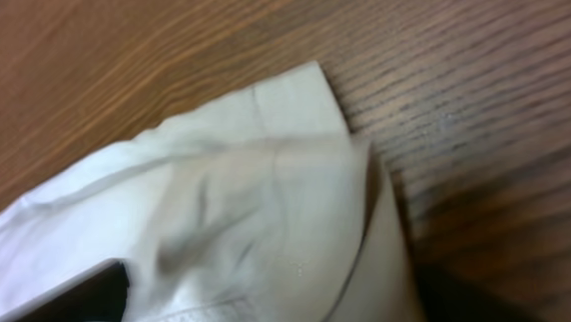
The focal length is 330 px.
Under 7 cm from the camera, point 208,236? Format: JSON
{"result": false}
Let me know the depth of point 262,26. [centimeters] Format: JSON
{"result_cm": 14.7}
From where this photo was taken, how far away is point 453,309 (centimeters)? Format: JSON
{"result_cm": 7.2}
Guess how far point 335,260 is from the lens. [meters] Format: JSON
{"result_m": 0.116}
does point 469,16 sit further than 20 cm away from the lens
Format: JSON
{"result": false}
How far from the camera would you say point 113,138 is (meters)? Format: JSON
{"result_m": 0.180}
